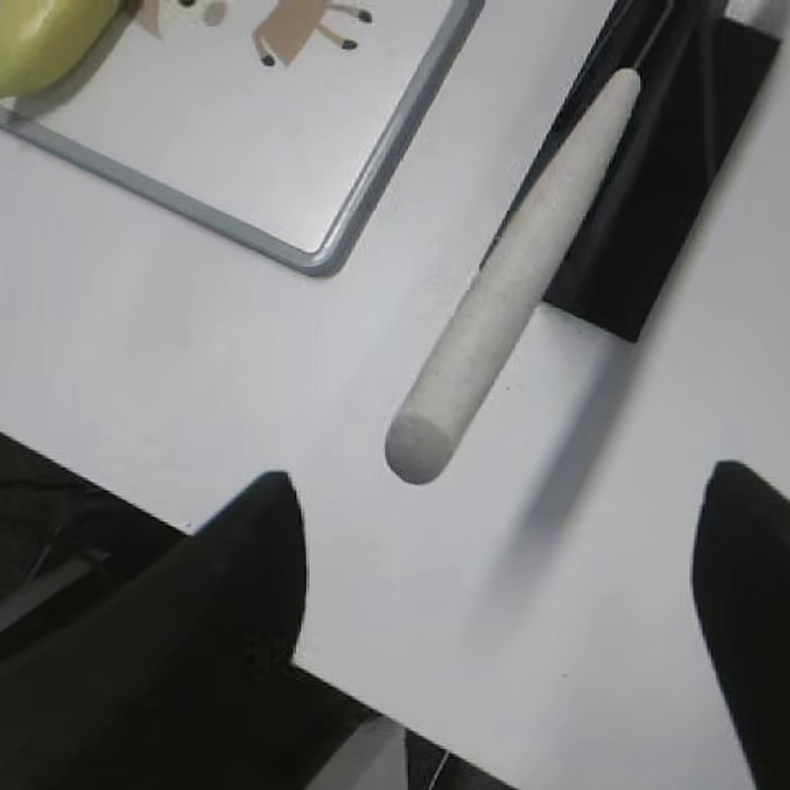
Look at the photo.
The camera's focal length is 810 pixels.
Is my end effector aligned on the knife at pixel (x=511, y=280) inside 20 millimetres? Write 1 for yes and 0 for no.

1

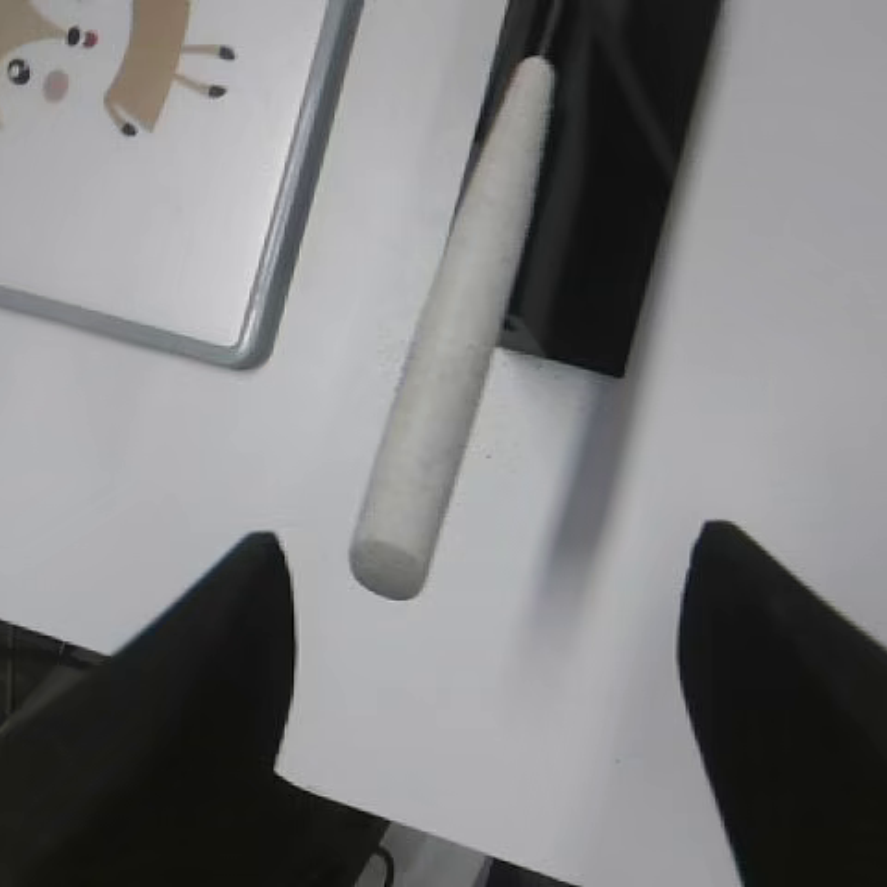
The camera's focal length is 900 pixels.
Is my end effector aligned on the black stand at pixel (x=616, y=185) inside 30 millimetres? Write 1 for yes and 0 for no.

0

